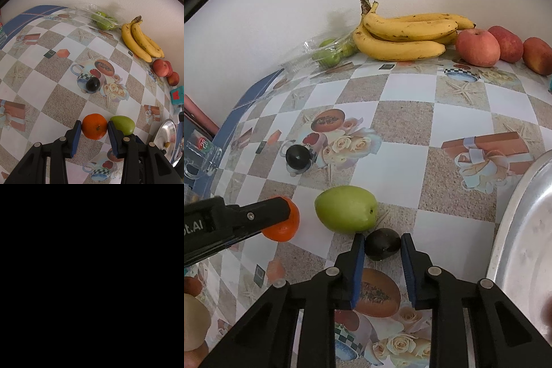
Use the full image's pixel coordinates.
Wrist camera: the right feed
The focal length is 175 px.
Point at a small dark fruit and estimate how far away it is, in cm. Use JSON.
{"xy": [382, 247], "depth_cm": 11.4}
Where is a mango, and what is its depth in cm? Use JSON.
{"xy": [346, 209], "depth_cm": 11.6}
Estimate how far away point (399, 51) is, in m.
0.202
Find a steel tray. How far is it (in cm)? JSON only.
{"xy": [523, 225], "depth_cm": 10.4}
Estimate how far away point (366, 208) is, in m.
0.117
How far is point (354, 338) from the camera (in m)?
0.108
